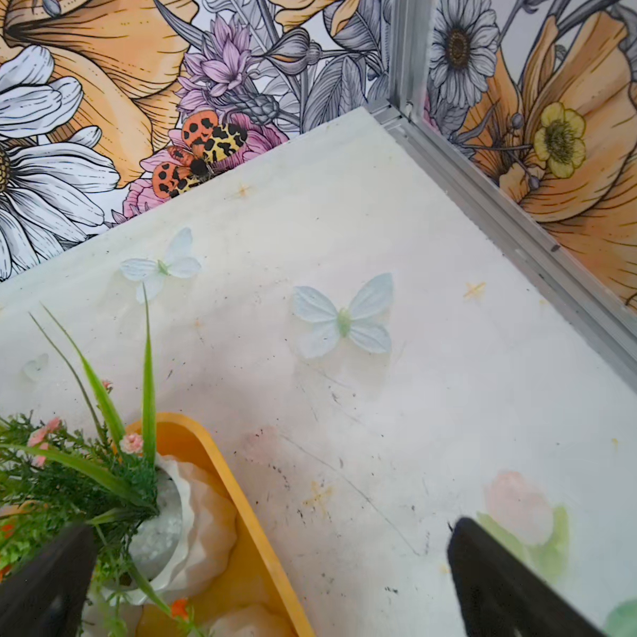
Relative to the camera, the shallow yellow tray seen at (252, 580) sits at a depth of 266mm.
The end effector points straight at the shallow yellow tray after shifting 12mm to the left and 184mm down.
